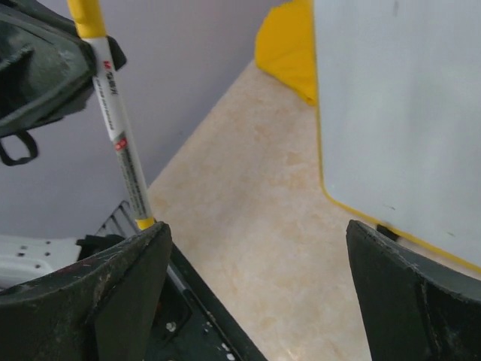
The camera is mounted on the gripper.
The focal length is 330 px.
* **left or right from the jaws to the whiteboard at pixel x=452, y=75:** Right
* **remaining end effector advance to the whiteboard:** 5.9 inches
